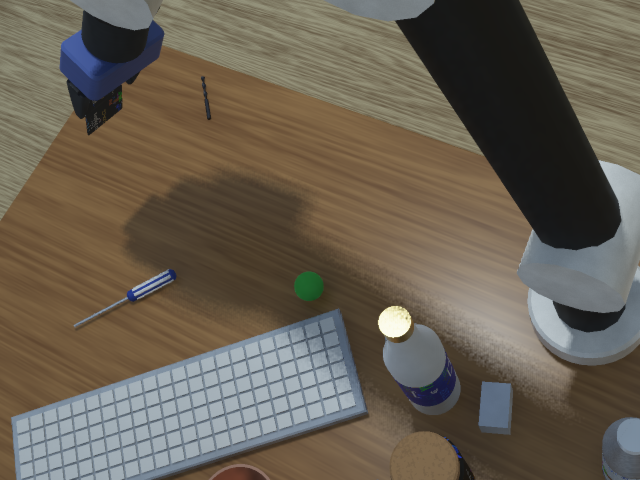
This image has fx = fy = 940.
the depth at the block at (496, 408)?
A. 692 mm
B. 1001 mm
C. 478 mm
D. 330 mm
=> B
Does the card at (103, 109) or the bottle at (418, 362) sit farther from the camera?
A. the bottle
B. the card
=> B
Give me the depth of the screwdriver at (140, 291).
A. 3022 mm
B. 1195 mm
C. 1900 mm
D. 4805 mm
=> B
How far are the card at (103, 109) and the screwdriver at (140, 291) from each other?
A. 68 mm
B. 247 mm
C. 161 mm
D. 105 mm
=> B
